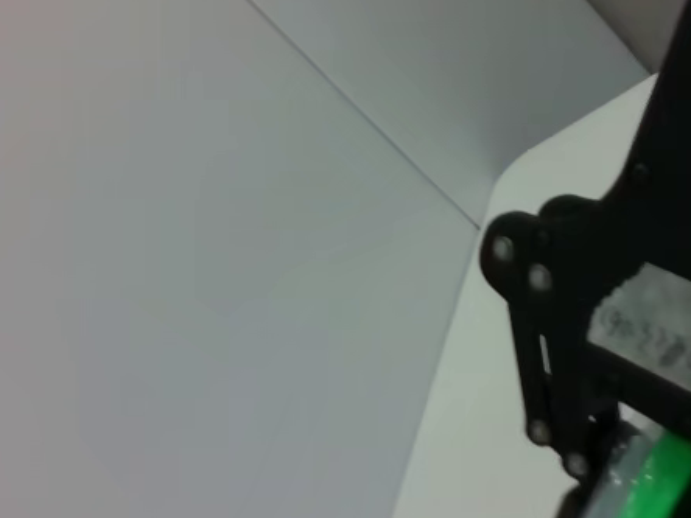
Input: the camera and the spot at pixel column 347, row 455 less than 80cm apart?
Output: yes
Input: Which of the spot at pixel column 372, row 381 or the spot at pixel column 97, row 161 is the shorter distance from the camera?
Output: It's the spot at pixel column 97, row 161.
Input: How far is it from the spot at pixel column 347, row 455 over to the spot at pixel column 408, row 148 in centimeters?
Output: It's about 22.2cm.
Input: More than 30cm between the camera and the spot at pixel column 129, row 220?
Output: yes
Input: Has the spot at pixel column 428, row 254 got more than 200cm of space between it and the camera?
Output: no
